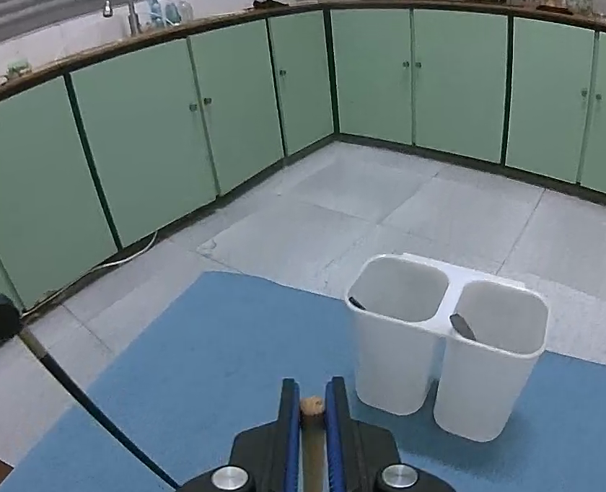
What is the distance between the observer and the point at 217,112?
68.38 inches

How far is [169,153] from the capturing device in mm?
1617

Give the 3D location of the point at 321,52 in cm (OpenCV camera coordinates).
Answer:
(9.1, -100.1, 213.5)

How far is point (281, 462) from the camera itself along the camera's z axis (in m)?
0.086

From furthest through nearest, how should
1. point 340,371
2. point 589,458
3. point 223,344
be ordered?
point 223,344
point 340,371
point 589,458

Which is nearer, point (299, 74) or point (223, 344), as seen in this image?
point (223, 344)

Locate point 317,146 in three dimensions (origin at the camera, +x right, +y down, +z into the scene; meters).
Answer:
(0.076, -0.543, 2.388)

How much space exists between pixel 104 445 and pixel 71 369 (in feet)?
3.094

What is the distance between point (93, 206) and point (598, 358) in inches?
65.23

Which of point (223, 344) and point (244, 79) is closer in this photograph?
point (223, 344)

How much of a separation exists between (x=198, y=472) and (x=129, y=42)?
1.447 metres

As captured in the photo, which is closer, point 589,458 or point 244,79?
point 589,458

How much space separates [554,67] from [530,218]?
65.1cm

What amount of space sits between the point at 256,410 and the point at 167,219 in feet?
4.667

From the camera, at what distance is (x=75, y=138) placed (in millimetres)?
1306

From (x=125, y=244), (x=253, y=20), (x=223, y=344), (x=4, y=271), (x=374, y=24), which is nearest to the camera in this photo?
(x=223, y=344)

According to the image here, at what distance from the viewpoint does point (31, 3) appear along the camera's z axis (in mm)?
1420

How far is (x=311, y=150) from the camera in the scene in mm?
2353

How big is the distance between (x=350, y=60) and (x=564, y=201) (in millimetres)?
1250

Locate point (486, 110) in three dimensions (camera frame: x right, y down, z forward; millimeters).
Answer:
(819, -621, 1814)

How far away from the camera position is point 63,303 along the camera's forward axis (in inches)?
56.33

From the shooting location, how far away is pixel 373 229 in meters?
1.619

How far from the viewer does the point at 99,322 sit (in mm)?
1320
